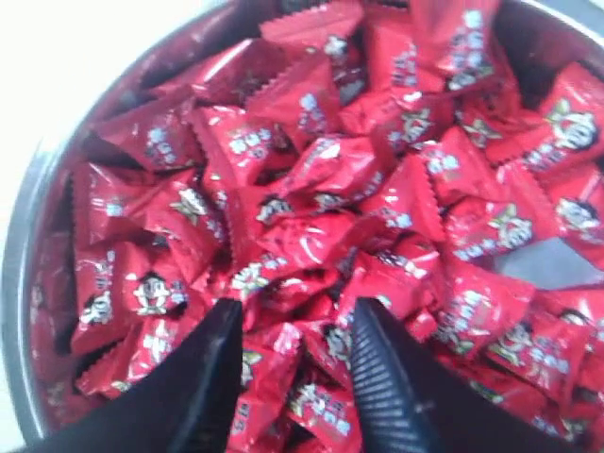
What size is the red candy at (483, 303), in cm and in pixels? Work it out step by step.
Physical span ≈ 3.0 cm
Edge pixels: (466, 356), (493, 273)
Apparent span = √((493 - 466)² + (356 - 273)²) = 87 px
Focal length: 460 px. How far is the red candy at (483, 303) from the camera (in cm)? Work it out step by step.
Distance from the camera = focal length · physical span / apparent span = 460 · 3.0 / 87 = 15.9 cm
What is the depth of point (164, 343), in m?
0.17
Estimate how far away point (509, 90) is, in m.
0.15
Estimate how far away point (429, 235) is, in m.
0.16
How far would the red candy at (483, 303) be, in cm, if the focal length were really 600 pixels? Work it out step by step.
Distance from the camera = focal length · physical span / apparent span = 600 · 3.0 / 87 = 20.7 cm
